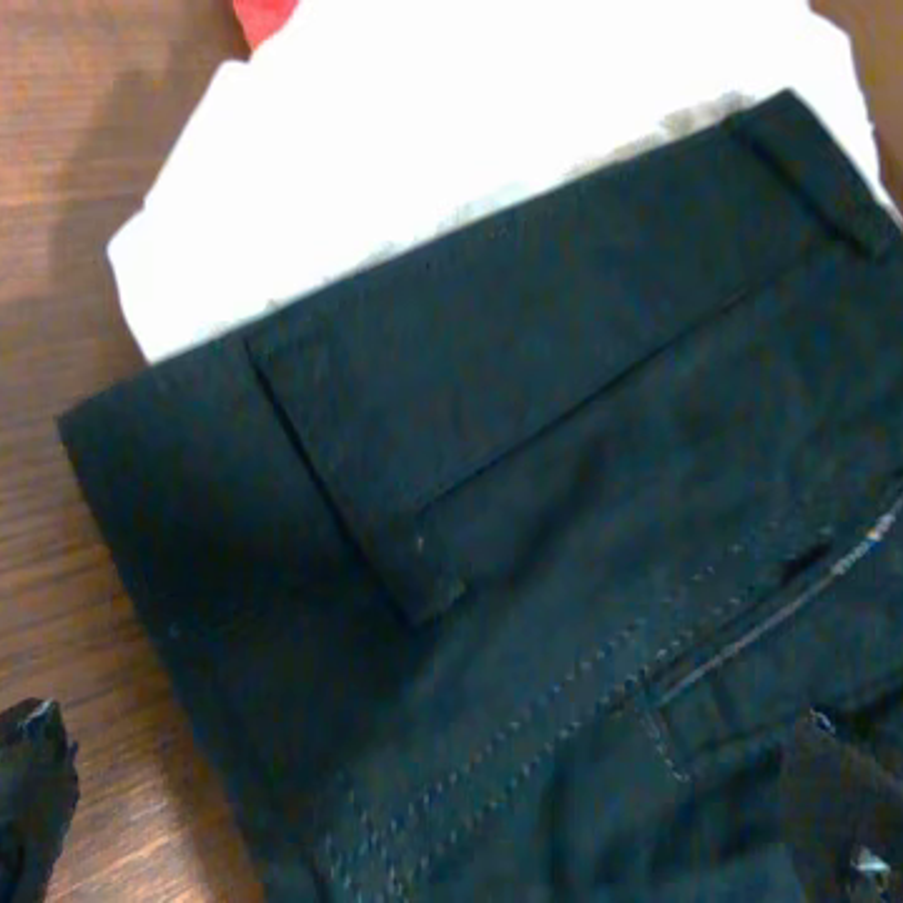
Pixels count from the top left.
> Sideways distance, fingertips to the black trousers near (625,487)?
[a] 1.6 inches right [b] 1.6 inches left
[a]
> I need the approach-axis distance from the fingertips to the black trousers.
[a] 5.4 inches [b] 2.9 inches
[b]
